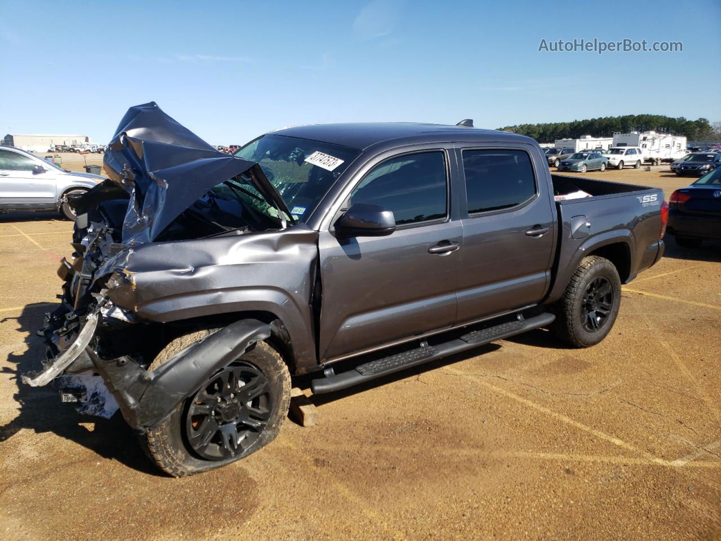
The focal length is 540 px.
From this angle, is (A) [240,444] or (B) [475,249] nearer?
(A) [240,444]

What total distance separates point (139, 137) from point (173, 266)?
120 cm

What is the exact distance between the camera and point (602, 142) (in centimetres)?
5716

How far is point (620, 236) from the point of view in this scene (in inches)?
197

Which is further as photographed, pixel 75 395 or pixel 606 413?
pixel 606 413

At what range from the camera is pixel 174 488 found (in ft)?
9.91

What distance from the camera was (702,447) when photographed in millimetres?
3584

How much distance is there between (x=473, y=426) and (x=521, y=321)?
1.20 m

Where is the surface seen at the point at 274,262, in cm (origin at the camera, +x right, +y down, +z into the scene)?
(-50, -5, 313)

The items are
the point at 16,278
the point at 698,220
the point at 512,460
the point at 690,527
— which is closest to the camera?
the point at 690,527

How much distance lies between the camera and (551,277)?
15.2 feet

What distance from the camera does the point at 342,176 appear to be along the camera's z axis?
349 cm

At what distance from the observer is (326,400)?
409cm

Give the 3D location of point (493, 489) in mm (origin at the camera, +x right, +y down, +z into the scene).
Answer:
(769, 1269, 3117)

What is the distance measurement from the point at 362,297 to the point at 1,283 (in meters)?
5.52

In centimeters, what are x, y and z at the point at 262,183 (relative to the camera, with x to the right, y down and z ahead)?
(-60, -53, 328)

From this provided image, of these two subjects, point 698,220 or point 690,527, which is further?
point 698,220

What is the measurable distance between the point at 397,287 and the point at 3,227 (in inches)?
427

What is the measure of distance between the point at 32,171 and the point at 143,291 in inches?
438

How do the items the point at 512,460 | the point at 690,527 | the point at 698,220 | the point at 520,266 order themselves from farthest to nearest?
the point at 698,220 > the point at 520,266 > the point at 512,460 > the point at 690,527

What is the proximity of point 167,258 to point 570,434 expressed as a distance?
2869mm

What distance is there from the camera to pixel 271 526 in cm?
277

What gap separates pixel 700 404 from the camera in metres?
4.16
